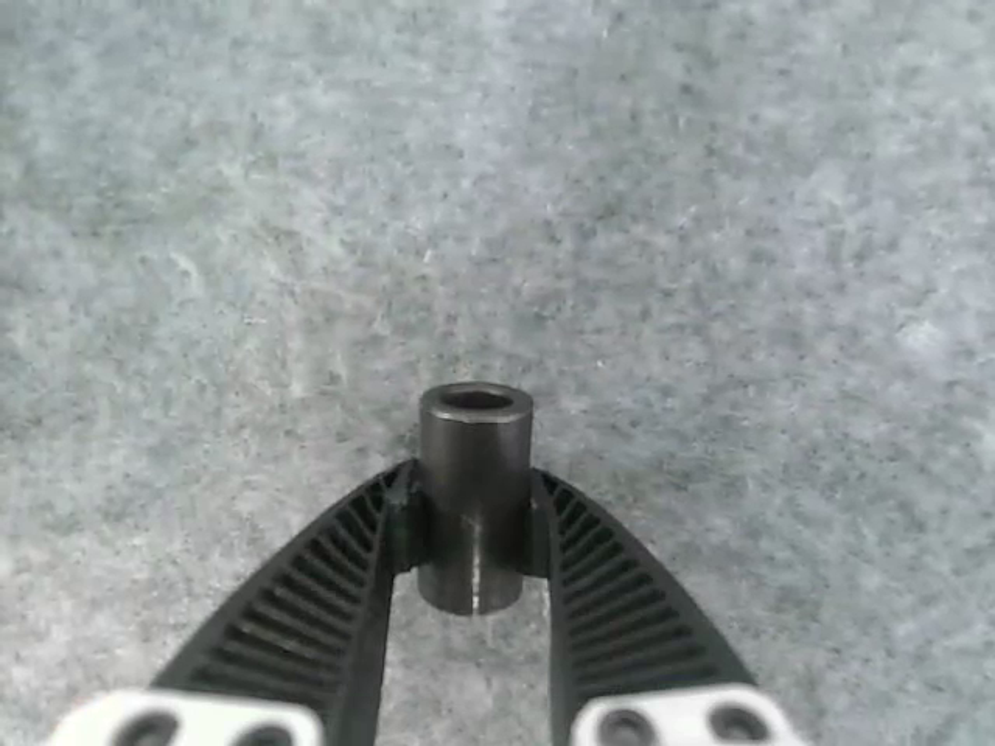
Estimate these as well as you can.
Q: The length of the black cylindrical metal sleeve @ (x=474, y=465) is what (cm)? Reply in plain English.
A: Somewhere around 4.0 centimetres.
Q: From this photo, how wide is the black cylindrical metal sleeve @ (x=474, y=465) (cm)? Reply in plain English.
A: About 1.7 centimetres.
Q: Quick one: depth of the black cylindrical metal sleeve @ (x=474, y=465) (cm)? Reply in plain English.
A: Roughly 11.5 centimetres from the viewpoint.
